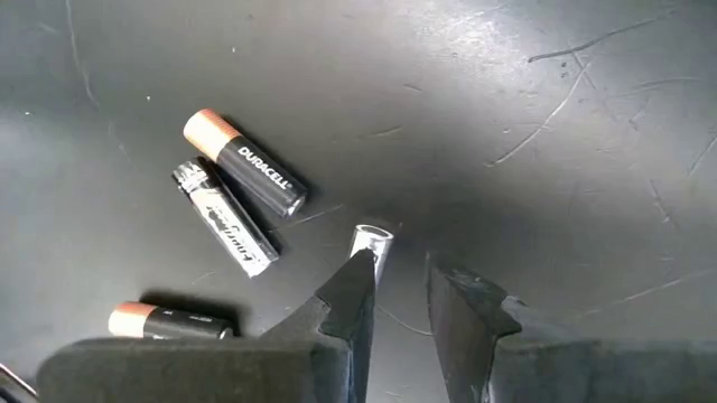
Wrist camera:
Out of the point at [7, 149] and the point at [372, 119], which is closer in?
The point at [372, 119]
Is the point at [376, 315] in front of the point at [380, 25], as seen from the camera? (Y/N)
Y
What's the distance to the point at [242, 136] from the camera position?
13.4 cm
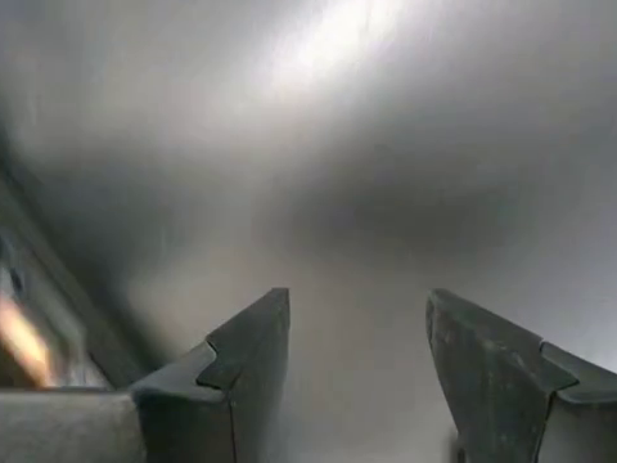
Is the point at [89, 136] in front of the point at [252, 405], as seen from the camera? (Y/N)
N
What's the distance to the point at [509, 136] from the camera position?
14.9 cm
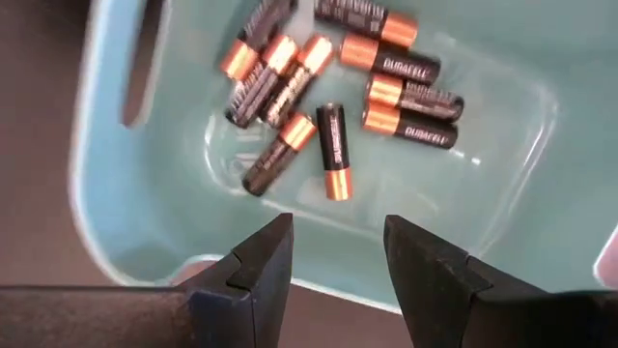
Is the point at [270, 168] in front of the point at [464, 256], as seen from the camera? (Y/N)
N
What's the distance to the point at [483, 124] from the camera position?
17.3 cm
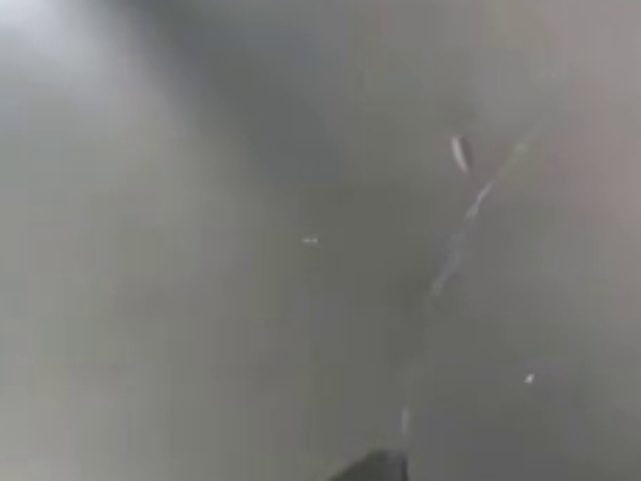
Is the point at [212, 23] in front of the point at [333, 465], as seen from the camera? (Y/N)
N
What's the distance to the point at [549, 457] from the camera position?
16.1 cm
